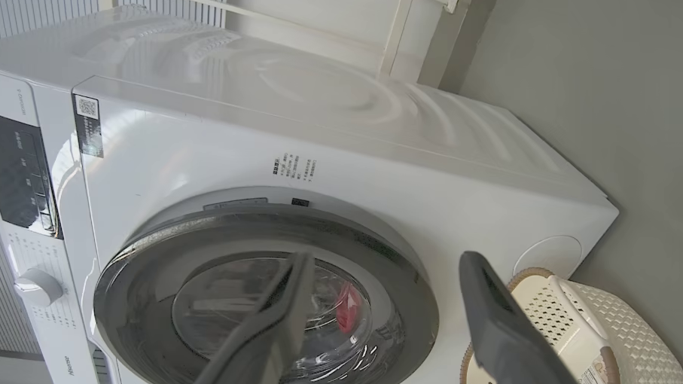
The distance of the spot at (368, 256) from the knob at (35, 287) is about 459mm.
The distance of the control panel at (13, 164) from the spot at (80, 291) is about 192mm.
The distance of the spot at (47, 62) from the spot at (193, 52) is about 213mm.
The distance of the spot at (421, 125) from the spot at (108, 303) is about 506mm.
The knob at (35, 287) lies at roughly 518mm from the camera.
